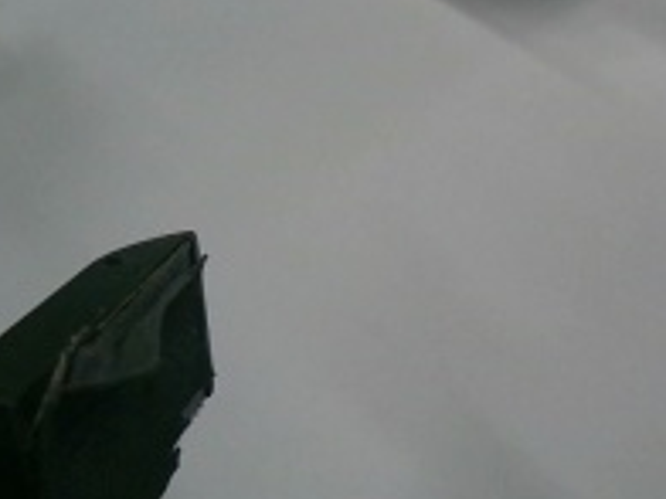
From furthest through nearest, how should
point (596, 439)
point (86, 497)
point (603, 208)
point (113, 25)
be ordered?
point (113, 25)
point (603, 208)
point (596, 439)
point (86, 497)

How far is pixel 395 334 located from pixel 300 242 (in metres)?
0.044

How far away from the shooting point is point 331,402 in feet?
0.657

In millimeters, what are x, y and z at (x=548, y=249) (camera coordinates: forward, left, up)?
(210, -64, 0)

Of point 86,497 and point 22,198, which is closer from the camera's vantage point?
point 86,497

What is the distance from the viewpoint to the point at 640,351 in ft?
0.615

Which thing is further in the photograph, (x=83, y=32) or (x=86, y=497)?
(x=83, y=32)

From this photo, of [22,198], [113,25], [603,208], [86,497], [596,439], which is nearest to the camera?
[86,497]

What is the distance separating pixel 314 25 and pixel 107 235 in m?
0.110

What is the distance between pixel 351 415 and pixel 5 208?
0.142 m

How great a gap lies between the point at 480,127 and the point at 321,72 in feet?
0.214

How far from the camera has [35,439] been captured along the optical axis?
0.066m

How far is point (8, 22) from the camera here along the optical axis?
0.324m

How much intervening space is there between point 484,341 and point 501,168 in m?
0.061

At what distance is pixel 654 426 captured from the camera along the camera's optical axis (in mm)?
176

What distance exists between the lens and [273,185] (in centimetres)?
24.6

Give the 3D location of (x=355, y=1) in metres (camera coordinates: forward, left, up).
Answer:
(0.290, -0.009, 0.098)

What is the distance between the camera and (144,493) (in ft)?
0.267

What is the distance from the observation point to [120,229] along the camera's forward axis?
249 mm

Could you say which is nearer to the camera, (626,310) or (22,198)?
(626,310)

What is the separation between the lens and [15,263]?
0.250 metres

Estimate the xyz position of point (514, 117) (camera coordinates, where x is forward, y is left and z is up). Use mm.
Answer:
(241, -61, 45)

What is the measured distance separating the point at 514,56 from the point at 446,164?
0.055m
